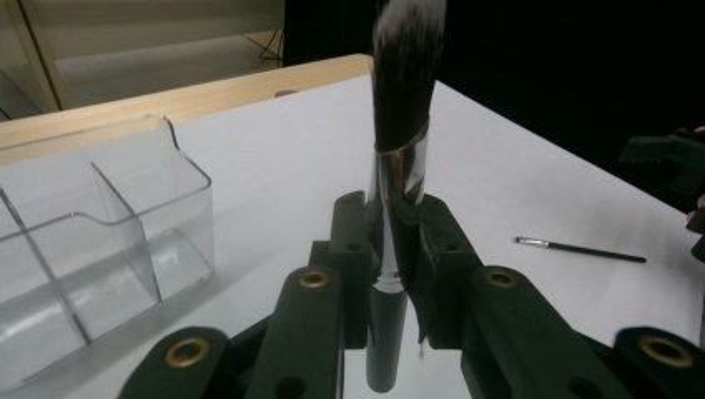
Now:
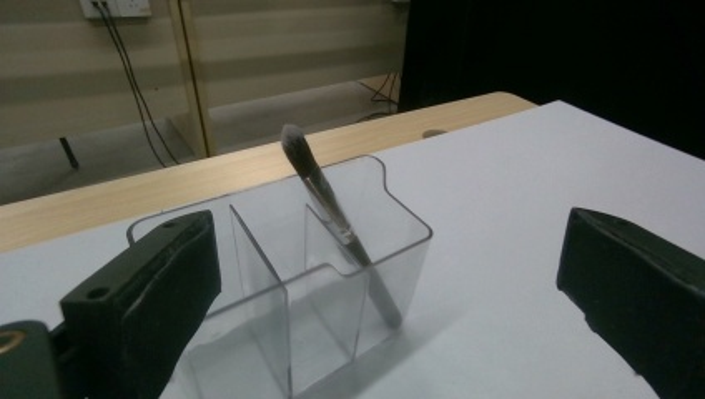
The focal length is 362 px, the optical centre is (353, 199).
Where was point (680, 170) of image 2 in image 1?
[487, 126]
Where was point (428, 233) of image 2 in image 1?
[206, 183]
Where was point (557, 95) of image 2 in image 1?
hidden
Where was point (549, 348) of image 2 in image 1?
hidden
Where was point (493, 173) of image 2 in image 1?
[330, 131]
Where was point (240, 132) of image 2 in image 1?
[105, 90]
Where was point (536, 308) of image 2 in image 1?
hidden
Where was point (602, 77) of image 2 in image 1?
[460, 43]
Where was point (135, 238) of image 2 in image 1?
out of view
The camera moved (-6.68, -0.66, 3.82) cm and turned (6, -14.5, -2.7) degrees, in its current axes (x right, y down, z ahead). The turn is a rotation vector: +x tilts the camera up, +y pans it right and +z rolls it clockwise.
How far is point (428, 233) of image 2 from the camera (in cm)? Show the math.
Same point in image 1: (206, 183)
Lens distortion: small
With the camera's turn undone = (206, 183) rotated by (-6, 14.5, 2.7) degrees = (305, 217)
Disparity in x = 305 − 428 = -123 px
Pixels from centre = 305 − 353 = -48 px
Depth = (focal length × move right − pixels from centre × move ahead) / disparity = (362 × (-6.68) − (-48) × 3.82) / (-123) = (-2418.16 − (-183.36)) / (-123) = -2234.8 / (-123) = 18.2 cm
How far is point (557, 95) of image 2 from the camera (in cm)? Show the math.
Same point in image 1: hidden, so can't triangulate
Estimated depth ≈ 110.3 cm
